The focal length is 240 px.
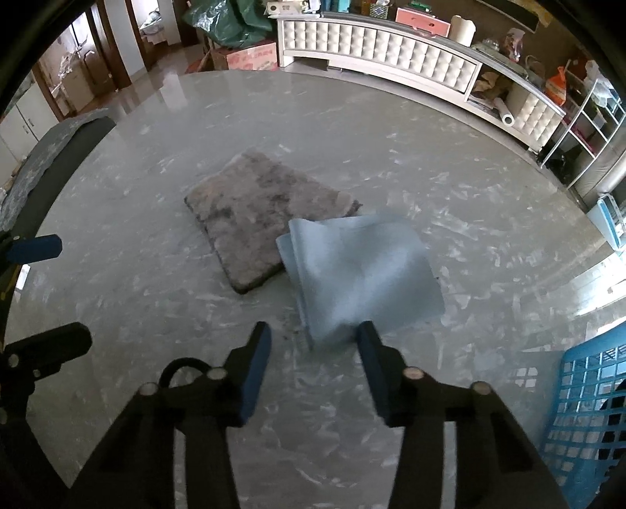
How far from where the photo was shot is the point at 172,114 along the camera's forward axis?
223 mm

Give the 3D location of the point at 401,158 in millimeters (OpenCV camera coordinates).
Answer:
(76, -95, 185)

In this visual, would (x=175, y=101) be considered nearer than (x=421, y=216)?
No

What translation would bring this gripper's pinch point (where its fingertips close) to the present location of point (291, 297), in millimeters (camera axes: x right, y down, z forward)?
(-15, -19, 9)

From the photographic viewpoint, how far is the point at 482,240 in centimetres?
15.6

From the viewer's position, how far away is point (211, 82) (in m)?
0.26

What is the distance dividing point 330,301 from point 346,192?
8.3cm

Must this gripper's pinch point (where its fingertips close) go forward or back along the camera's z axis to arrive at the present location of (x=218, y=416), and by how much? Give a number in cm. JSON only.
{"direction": "back", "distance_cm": 7.0}

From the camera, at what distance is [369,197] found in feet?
0.55

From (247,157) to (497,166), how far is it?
26.4 cm

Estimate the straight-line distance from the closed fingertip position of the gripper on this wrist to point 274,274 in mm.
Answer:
44

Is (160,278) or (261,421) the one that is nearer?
(261,421)

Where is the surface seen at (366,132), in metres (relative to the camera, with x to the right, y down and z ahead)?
(0.048, -0.127, 0.198)

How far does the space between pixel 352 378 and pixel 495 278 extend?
0.427 ft

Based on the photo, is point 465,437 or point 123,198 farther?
point 123,198

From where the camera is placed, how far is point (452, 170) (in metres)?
0.18

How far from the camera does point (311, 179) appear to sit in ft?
0.55

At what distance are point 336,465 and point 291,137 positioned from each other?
24.7cm

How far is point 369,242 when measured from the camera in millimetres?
151

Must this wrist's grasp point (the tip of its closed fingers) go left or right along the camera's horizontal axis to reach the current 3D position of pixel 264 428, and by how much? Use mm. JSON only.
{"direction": "left", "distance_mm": 29}

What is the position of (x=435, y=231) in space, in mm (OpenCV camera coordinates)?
(87, -26, 158)

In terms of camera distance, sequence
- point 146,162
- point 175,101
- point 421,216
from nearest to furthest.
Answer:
point 421,216 < point 146,162 < point 175,101

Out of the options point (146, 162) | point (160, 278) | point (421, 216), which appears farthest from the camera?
point (146, 162)

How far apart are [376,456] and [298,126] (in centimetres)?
26.5

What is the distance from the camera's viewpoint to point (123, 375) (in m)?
0.11

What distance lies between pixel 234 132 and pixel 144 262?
0.481 ft

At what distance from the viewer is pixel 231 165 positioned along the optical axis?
174 millimetres
